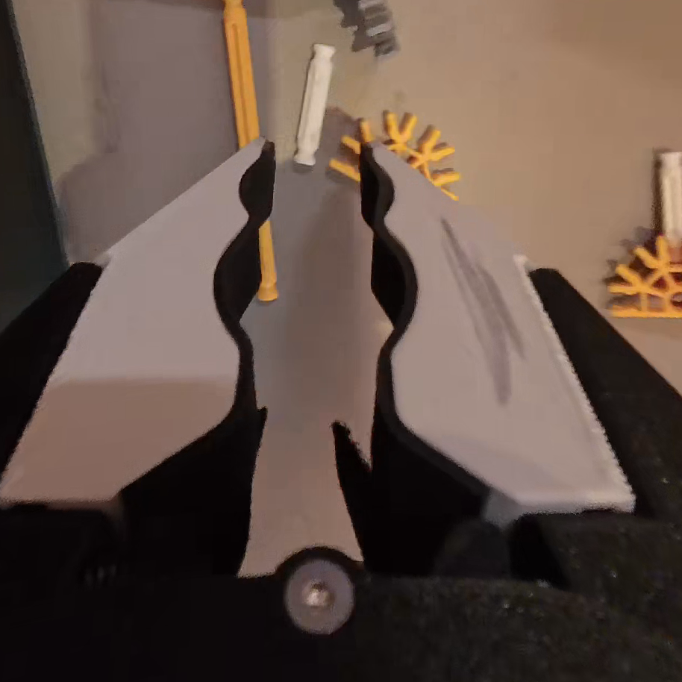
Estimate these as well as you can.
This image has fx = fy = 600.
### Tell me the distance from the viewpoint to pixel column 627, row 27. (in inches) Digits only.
6.3

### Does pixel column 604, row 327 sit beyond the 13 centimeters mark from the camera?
No

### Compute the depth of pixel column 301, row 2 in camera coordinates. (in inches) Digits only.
5.9

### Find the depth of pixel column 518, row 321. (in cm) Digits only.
8.8

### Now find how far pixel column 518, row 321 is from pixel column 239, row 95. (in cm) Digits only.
10.6

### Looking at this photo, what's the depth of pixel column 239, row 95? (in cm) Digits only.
15.3

